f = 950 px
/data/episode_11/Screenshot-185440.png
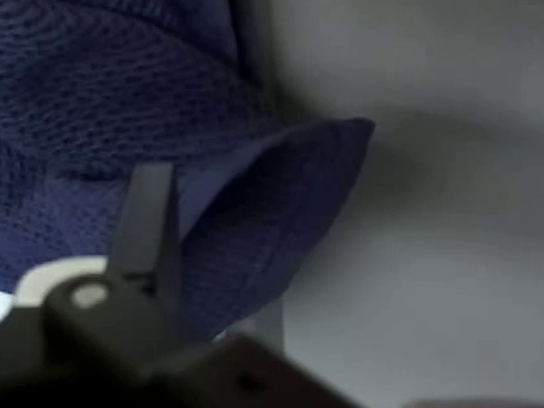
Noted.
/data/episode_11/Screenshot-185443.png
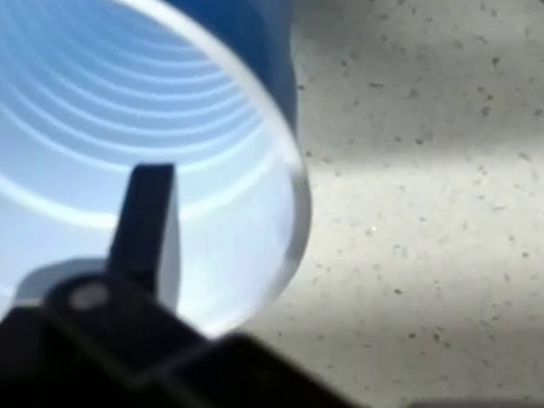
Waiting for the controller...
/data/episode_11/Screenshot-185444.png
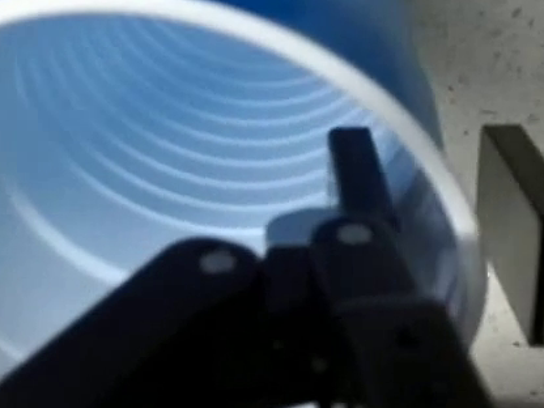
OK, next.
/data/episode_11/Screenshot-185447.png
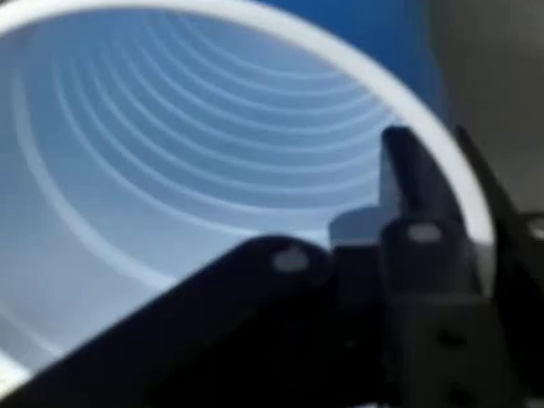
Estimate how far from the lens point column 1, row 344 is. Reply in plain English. Point column 1, row 344 sits 0.167 m from the camera.
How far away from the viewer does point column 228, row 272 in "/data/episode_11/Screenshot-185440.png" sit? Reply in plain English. From the lens, point column 228, row 272 in "/data/episode_11/Screenshot-185440.png" is about 0.306 m away.
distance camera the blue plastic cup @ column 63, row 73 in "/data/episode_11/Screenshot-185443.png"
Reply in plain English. The blue plastic cup @ column 63, row 73 in "/data/episode_11/Screenshot-185443.png" lies at roughly 0.206 m from the camera.
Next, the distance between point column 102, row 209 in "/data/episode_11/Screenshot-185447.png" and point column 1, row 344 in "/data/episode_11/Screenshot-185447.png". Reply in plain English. Point column 102, row 209 in "/data/episode_11/Screenshot-185447.png" and point column 1, row 344 in "/data/episode_11/Screenshot-185447.png" sit about 0.034 m from each other.
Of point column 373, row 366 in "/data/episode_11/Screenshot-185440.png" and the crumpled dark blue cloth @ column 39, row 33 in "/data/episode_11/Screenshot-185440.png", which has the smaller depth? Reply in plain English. Depth-wise, of point column 373, row 366 in "/data/episode_11/Screenshot-185440.png" and the crumpled dark blue cloth @ column 39, row 33 in "/data/episode_11/Screenshot-185440.png", the nearer is the crumpled dark blue cloth @ column 39, row 33 in "/data/episode_11/Screenshot-185440.png".
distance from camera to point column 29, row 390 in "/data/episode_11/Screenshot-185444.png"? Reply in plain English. The camera's distance to point column 29, row 390 in "/data/episode_11/Screenshot-185444.png" comes out to 0.099 m.
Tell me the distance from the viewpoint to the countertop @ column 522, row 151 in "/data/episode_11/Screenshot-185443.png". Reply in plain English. The countertop @ column 522, row 151 in "/data/episode_11/Screenshot-185443.png" has a depth from the camera of 0.296 m.
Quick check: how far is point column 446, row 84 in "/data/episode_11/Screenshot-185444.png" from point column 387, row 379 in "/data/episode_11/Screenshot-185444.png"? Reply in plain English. The actual distance between point column 446, row 84 in "/data/episode_11/Screenshot-185444.png" and point column 387, row 379 in "/data/episode_11/Screenshot-185444.png" is close to 0.168 m.
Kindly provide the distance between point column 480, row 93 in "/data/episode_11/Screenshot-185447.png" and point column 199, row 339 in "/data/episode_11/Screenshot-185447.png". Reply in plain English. Straight-line distance, point column 480, row 93 in "/data/episode_11/Screenshot-185447.png" to point column 199, row 339 in "/data/episode_11/Screenshot-185447.png": 0.169 m.
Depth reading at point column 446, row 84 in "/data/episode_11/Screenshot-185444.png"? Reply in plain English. Point column 446, row 84 in "/data/episode_11/Screenshot-185444.png" is at a depth of 0.249 m.
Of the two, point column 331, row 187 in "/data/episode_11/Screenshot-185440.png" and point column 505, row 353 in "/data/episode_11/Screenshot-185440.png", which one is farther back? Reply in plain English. Of point column 331, row 187 in "/data/episode_11/Screenshot-185440.png" and point column 505, row 353 in "/data/episode_11/Screenshot-185440.png", the more distant from the viewpoint is point column 505, row 353 in "/data/episode_11/Screenshot-185440.png".
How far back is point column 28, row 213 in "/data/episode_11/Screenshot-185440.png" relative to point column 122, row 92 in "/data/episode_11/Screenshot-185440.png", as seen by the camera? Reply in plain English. Along the optical axis, point column 28, row 213 in "/data/episode_11/Screenshot-185440.png" is offset behind point column 122, row 92 in "/data/episode_11/Screenshot-185440.png" by 0.059 m.
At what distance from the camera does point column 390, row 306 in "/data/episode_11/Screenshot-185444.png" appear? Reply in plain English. The z-distance from the camera to point column 390, row 306 in "/data/episode_11/Screenshot-185444.png" is 0.102 m.
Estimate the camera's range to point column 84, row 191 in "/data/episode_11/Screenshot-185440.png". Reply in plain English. Point column 84, row 191 in "/data/episode_11/Screenshot-185440.png" has a depth from the camera of 0.275 m.
